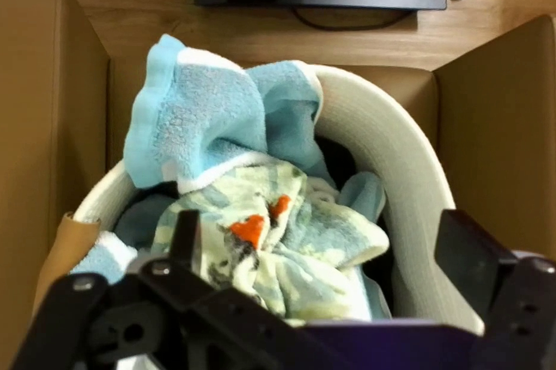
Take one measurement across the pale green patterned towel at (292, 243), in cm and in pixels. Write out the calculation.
Actual span ≈ 16.1 cm
Edges: (188, 193), (350, 271)
Span in pixels = √((350 - 188)² + (271 - 193)²) = 180 px
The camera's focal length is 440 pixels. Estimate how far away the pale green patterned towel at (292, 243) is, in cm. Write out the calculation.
Depth = focal length · actual span / span in pixels = 440 · 16.1 / 180 = 39.4 cm
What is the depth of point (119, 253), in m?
0.371
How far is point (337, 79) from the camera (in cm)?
36.9
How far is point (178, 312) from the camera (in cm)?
9.8
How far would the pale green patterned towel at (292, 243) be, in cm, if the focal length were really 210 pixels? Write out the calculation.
Depth = focal length · actual span / span in pixels = 210 · 16.1 / 180 = 18.8 cm
